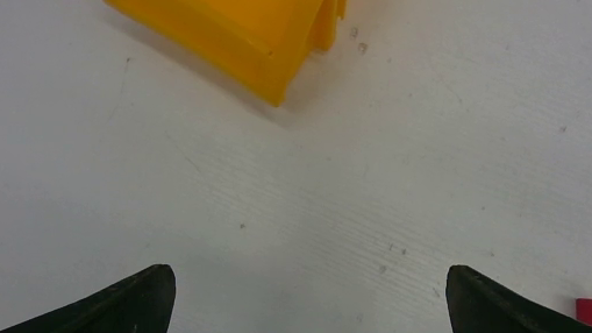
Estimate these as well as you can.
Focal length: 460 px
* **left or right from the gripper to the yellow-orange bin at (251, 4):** Left.
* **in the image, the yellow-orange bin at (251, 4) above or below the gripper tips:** Above.
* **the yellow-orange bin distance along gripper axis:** 21cm.
